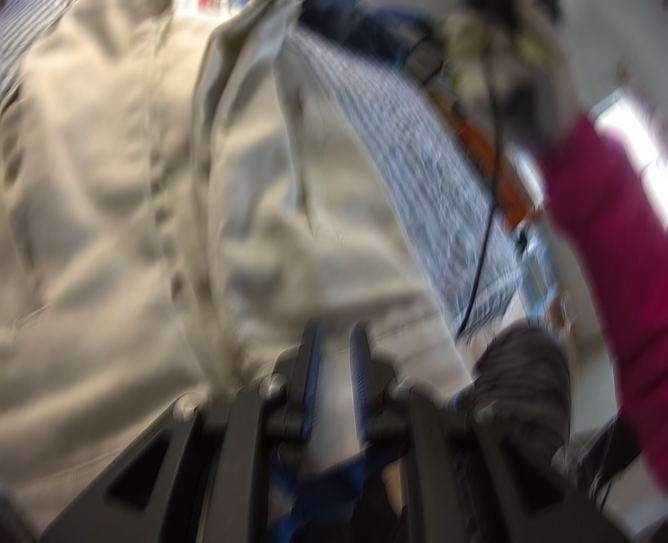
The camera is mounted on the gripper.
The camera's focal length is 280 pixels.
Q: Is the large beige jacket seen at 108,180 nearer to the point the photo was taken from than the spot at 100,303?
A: No
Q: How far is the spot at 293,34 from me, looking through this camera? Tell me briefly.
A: Approximately 0.303 m.
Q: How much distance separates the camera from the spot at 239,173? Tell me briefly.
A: 0.135 m, roughly.
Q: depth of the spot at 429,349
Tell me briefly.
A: Looks like 0.151 m.
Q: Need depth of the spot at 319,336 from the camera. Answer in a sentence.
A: The depth is 0.114 m.
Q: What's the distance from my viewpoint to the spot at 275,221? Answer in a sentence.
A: I'd say 0.136 m.
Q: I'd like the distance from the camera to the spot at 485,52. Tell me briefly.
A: Depth: 0.119 m.
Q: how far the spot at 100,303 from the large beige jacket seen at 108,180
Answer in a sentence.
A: I'd say 0.074 m.
